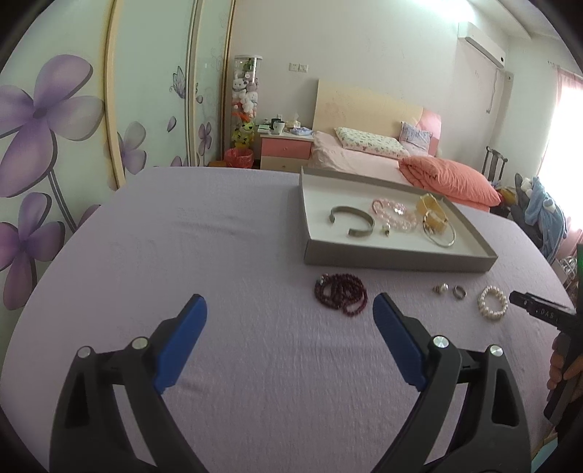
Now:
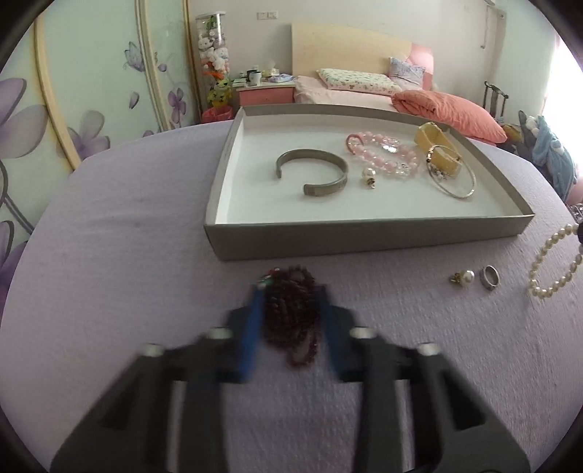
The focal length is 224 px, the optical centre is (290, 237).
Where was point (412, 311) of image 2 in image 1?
[411, 301]
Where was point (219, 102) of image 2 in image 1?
[242, 143]
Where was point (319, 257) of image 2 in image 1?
[360, 269]
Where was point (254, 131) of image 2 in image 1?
[310, 187]
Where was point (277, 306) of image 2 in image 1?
[343, 287]
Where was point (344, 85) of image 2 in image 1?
[358, 146]
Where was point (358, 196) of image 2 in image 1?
[379, 239]
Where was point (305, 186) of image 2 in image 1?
[350, 229]
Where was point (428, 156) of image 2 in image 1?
[424, 218]
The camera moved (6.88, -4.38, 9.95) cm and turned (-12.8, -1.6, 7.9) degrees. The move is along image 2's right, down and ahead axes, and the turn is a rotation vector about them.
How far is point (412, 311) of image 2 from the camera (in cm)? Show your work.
Match in image 1: (411, 301)
Lens distortion: too large to triangulate
Depth by eye: about 12.0 cm
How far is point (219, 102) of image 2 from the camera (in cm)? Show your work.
Match in image 1: (242, 143)
Lens distortion: too large to triangulate
Depth by eye: about 161.6 cm
